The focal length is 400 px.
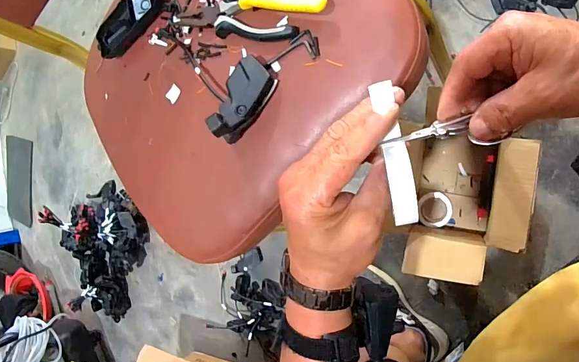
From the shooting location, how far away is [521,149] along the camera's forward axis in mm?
564

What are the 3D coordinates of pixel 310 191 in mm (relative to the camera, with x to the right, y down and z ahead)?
(13, 7, 250)

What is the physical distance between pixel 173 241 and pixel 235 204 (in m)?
0.103

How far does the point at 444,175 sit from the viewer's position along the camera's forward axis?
2.398 feet

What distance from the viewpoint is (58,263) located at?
1342mm

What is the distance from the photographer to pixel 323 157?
25.3 cm

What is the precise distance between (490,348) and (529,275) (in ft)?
0.957

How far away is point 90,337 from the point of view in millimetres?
1122

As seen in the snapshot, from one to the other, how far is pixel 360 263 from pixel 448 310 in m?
0.585

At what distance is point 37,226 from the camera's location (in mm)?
1406

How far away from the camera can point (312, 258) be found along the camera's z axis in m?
0.273

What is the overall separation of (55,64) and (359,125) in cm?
142.6

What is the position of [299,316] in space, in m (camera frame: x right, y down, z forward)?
(0.004, 0.105, 0.301)

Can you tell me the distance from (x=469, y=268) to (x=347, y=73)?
0.439 meters

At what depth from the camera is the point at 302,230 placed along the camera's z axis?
0.850 feet

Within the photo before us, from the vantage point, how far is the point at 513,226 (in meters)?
0.571

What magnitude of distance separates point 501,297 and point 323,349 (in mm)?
587

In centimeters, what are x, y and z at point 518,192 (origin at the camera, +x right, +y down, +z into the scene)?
(36.5, 2.1, 56.6)
